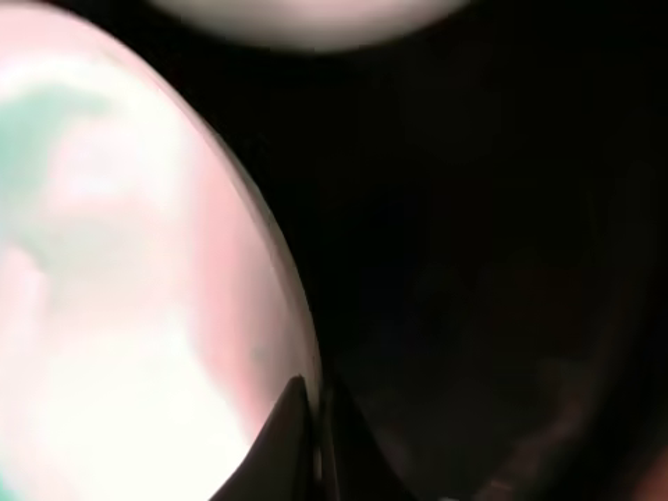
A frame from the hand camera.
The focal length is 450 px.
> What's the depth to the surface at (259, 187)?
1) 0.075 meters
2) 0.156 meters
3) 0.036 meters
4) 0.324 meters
2
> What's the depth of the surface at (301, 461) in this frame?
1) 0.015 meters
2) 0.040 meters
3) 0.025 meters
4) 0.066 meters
4
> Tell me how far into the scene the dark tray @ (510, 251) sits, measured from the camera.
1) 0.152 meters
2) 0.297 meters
1
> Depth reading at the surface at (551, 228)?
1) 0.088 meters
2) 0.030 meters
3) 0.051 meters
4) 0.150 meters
4
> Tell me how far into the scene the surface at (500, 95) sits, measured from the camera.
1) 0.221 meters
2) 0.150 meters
2
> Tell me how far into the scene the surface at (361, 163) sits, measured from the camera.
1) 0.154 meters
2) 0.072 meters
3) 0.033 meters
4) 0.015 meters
1
